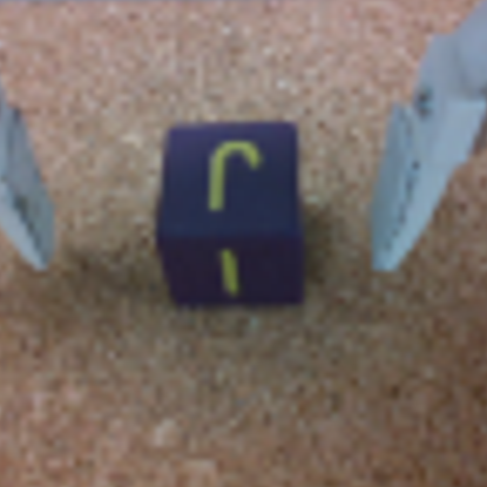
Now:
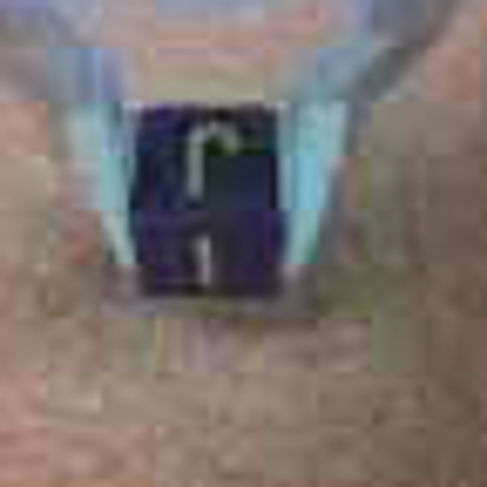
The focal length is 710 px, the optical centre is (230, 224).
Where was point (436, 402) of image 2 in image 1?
[454, 405]
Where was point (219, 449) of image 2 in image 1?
[212, 359]
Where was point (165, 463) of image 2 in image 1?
[156, 350]
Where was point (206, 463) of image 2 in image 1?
[194, 366]
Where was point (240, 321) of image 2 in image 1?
hidden
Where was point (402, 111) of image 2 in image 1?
out of view
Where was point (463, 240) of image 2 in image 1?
out of view
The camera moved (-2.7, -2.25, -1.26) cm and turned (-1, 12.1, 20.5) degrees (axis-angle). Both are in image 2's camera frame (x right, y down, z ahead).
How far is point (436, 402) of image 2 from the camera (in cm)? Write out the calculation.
In image 1: (454, 405)
Lens distortion: small
Without the rotation = (454, 405) rotated by (1, -12.1, -20.5) degrees = (343, 324)
Disparity in x = 343 − 436 = -93 px
Pixels from centre = 343 − 230 = 113 px
Depth = (focal length × move right − pixels from centre × move ahead) ÷ disparity = (710 × (-2.7) − 113 × (-1.26)) ÷ (-93) = (-1917 − (-142.38)) ÷ (-93) = -1774.62 ÷ (-93) = 19.1 cm
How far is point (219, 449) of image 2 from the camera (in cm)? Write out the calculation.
In image 1: (212, 359)
Lens distortion: small
Without the rotation = (212, 359) rotated by (1, -12.1, -20.5) degrees = (110, 374)
Disparity in x = 110 − 219 = -109 px
Pixels from centre = 110 − 230 = -120 px
Depth = (focal length × move right − pixels from centre × move ahead) ÷ disparity = (710 × (-2.7) − (-120) × (-1.26)) ÷ (-109) = (-1917 − 151.2) ÷ (-109) = -2068.2 ÷ (-109) = 19.0 cm
